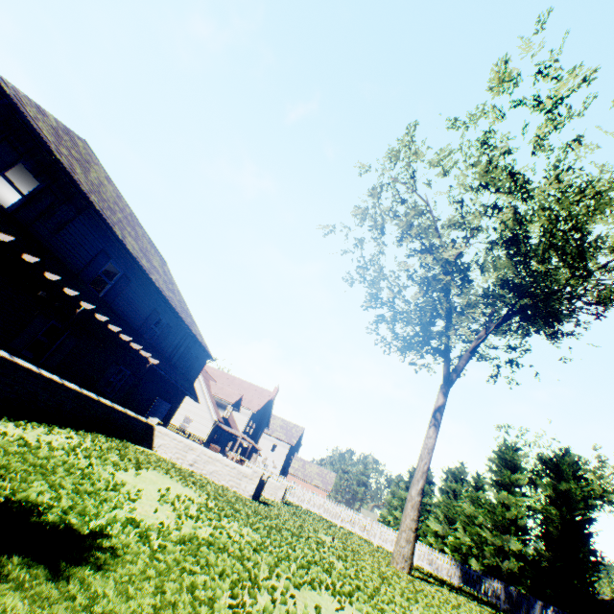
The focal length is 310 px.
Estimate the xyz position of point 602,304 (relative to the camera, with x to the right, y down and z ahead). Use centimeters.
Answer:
(1775, -14, 1847)

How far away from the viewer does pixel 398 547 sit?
12.6 meters

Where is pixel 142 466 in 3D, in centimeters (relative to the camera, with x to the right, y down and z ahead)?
(-424, 412, 791)

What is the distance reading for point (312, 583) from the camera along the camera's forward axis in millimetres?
5312

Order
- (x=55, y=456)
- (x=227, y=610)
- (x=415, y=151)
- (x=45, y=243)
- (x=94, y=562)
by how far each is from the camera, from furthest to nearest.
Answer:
(x=415, y=151), (x=45, y=243), (x=55, y=456), (x=227, y=610), (x=94, y=562)

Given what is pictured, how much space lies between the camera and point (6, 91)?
902 cm

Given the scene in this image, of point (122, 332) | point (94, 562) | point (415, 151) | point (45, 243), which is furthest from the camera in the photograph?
point (415, 151)

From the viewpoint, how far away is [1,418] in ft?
21.9

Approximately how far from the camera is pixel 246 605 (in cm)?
390

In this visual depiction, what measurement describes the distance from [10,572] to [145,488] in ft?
13.5

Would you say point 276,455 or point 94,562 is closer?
point 94,562

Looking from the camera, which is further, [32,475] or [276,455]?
[276,455]

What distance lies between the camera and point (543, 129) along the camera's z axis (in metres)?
11.8

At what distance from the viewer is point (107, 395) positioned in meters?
16.7

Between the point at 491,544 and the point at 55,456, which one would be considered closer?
the point at 55,456

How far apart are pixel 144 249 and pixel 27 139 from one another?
8.48 meters

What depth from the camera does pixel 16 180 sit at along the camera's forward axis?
519 inches

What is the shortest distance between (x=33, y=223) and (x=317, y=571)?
547 inches

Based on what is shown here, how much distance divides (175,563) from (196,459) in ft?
29.3

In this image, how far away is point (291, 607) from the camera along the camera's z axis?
4.36 metres

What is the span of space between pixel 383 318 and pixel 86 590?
52.7ft

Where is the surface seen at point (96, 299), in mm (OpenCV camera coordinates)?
(-9544, -326, 13914)

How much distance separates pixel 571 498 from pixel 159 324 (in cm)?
3342
